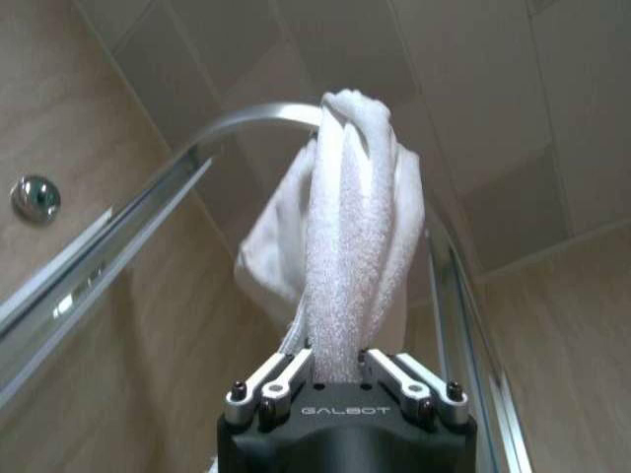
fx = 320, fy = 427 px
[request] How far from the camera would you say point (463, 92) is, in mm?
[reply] Close to 954mm.
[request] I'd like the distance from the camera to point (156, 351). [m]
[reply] 0.983m.
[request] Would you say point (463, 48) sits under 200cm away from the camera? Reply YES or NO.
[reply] YES
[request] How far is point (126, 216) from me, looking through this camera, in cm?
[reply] Somewhere near 55.6cm.
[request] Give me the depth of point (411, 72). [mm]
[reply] I'd estimate 961mm.
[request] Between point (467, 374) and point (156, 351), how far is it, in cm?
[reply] 87.7cm or so.
